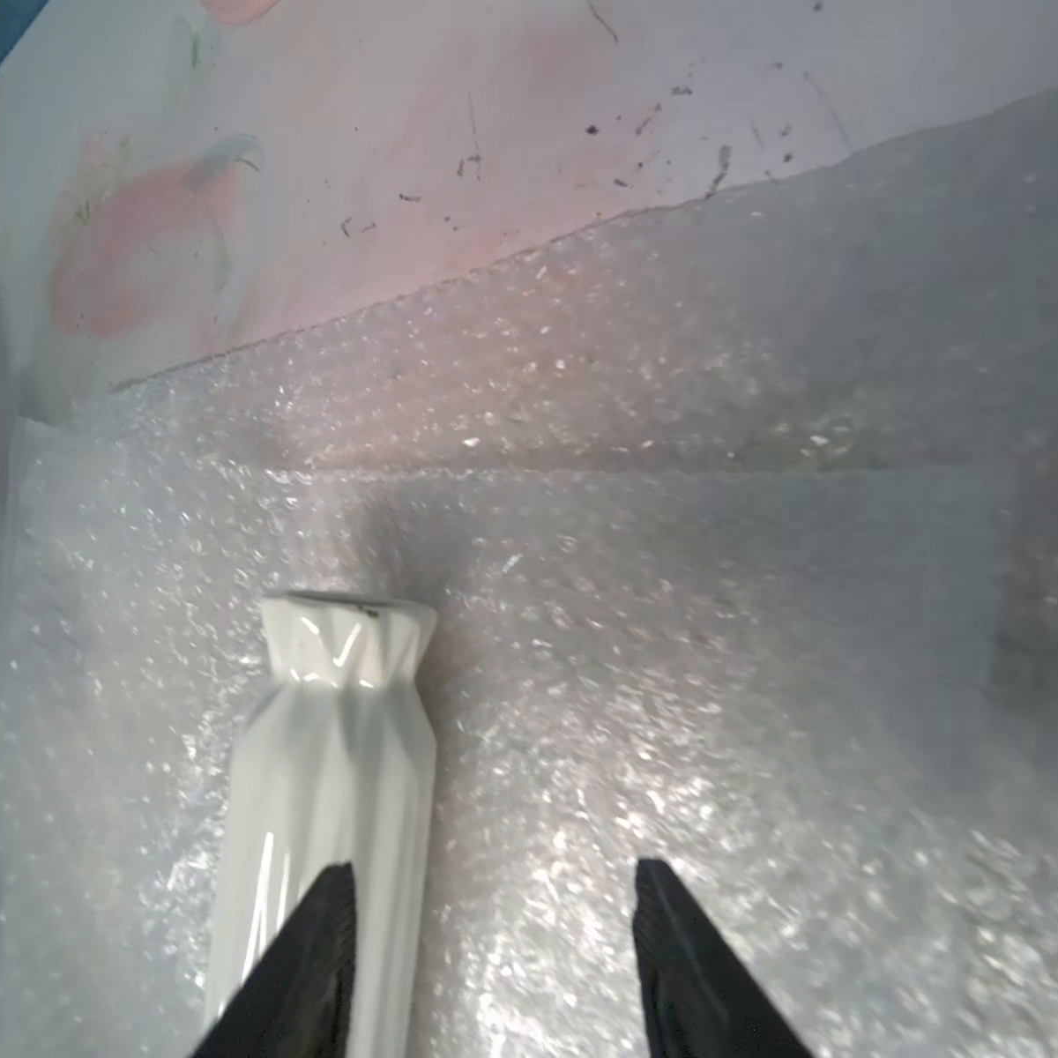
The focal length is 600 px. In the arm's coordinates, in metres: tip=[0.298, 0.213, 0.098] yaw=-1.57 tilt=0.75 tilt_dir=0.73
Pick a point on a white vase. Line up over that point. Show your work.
White vase: at (333, 758)
Where the gripper would land: (639, 762)
Offset right in the image ≈ -0.068 m
Offset up in the image ≈ 0.002 m
Image right, in the arm's axes = (cos(yaw), sin(yaw)) = (cos(-1.57), sin(-1.57)) = (0.001, -1.000)
Image up, in the arm's axes = (-sin(yaw), cos(yaw)) = (1.000, 0.001)
Move = offset right * image right + offset up * image up = -0.068 * (0.001, -1.000) + 0.002 * (1.000, 0.001) = (0.002, 0.068) m
New position = tip + move = (0.298, 0.213) + (0.002, 0.068) = (0.300, 0.281) m
Length of the move = sqrt(0.002^2 + 0.068^2) = 0.068 m
Lined up before the move (within 0.02 m)? 0.068 >= 0.02, so no
